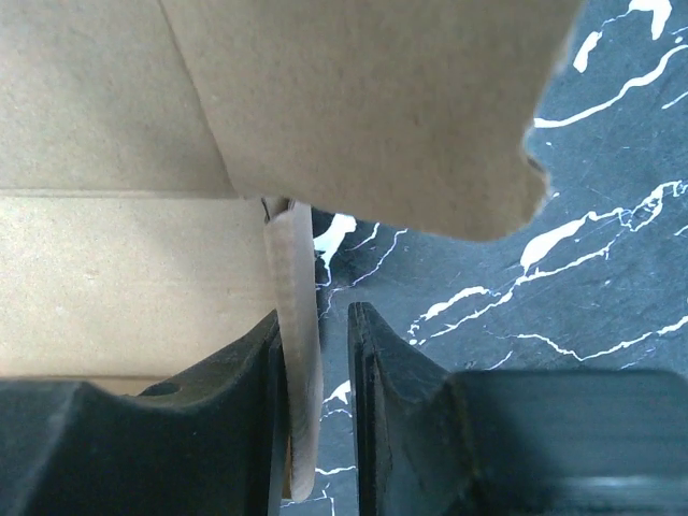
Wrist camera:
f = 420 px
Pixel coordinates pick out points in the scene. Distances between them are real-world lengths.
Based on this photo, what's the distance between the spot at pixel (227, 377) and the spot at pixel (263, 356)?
0.016 m
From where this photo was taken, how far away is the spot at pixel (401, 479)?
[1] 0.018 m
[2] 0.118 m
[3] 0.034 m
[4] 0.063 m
[4]
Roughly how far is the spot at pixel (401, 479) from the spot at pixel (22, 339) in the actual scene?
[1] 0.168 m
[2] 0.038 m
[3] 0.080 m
[1]
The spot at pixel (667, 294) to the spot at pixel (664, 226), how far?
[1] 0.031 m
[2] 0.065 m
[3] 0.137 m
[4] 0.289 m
[1]
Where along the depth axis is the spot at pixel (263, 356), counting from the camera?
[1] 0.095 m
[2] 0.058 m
[1]
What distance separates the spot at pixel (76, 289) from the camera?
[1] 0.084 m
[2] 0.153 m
[2]
